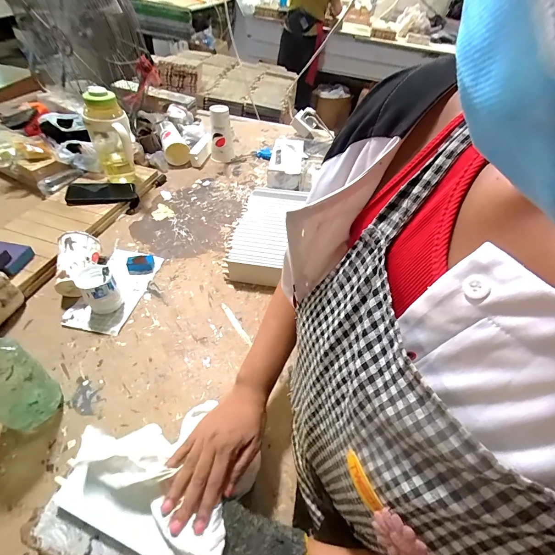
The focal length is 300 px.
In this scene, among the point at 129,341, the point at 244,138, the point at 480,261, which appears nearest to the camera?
the point at 480,261

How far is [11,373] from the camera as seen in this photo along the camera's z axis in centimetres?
40.4

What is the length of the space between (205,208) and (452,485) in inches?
34.64

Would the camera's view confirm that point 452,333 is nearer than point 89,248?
Yes

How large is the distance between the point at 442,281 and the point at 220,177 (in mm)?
1003

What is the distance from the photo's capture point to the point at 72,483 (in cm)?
37.2

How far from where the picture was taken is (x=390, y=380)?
7.85 inches

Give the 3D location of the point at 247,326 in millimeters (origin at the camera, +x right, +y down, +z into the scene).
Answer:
(-62, 101, 627)

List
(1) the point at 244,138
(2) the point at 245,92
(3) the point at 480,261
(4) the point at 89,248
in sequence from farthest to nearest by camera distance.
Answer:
1. (2) the point at 245,92
2. (1) the point at 244,138
3. (4) the point at 89,248
4. (3) the point at 480,261

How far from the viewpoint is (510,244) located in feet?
0.51

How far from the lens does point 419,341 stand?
0.19 m

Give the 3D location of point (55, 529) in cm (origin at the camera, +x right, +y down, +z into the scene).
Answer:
(-26.0, 29.4, 35.4)

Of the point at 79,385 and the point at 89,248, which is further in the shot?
the point at 89,248

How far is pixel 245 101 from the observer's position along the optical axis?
1.97m

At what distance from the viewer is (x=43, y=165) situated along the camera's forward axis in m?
0.91

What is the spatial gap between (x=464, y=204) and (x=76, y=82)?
6.067 ft

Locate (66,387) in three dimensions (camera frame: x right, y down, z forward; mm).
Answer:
(-372, 194, 535)

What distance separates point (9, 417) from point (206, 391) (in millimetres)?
281

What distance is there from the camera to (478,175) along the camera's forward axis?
0.17m

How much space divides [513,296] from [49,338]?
731 millimetres

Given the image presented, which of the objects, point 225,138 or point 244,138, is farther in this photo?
point 244,138

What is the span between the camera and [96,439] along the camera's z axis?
0.41m

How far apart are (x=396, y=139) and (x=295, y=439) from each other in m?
0.42
